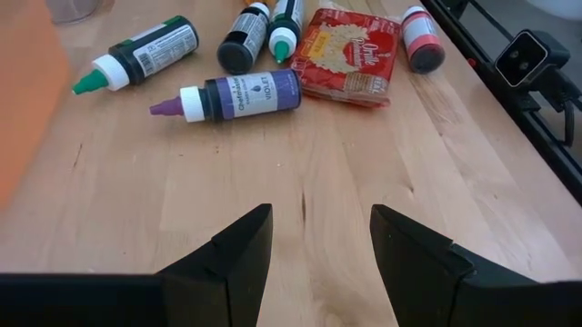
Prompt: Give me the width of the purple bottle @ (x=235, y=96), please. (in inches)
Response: About 1.2 in.

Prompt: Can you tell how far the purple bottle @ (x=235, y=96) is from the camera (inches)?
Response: 8.9 in or so.

